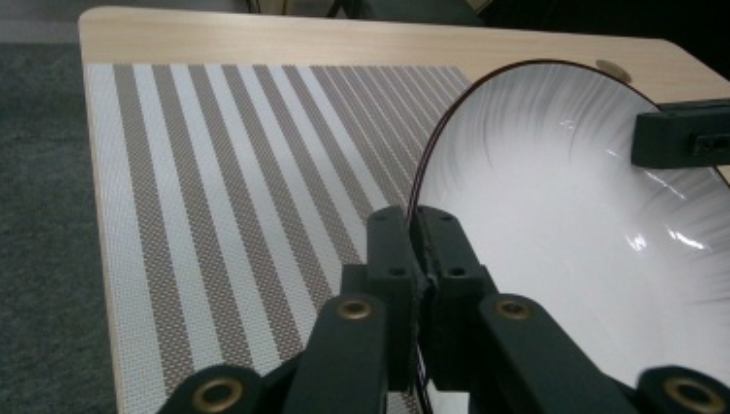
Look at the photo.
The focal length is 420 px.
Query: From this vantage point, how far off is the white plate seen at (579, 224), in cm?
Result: About 19cm.
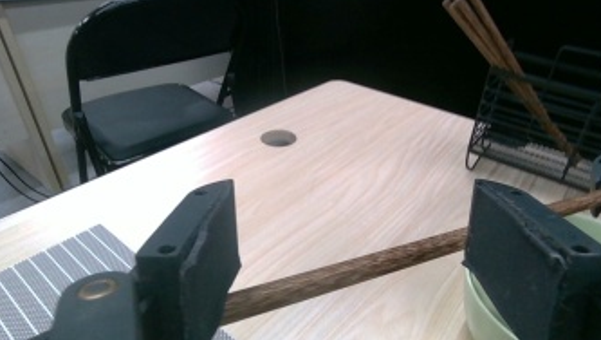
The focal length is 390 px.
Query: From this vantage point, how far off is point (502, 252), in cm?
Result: About 8cm.
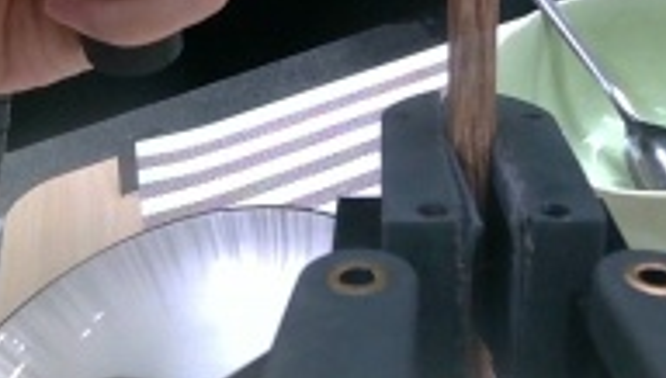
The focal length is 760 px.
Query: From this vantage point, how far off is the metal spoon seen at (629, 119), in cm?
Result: About 29cm.
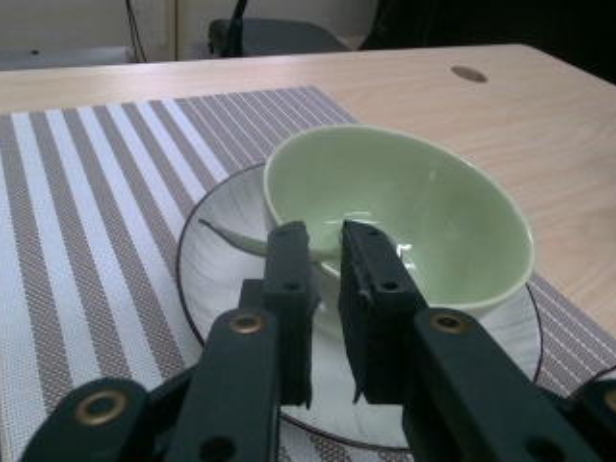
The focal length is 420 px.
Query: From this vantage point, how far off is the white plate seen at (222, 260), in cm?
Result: About 22cm.
